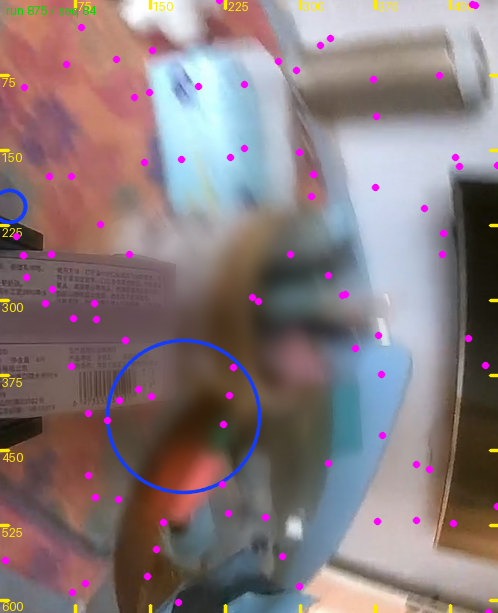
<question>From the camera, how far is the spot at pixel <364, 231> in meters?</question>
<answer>approximately 0.628 m</answer>
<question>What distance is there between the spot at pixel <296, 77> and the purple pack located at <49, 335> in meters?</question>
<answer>approximately 0.428 m</answer>
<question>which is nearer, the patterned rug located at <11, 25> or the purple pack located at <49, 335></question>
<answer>the purple pack</answer>
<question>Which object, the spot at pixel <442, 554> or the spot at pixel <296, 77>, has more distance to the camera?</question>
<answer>the spot at pixel <442, 554></answer>
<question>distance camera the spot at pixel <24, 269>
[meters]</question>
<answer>approximately 0.099 m</answer>
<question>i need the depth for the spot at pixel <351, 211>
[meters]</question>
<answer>approximately 0.606 m</answer>
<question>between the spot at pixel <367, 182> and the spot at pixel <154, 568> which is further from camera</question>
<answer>the spot at pixel <367, 182></answer>
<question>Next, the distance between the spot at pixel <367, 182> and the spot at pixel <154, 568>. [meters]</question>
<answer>approximately 0.487 m</answer>
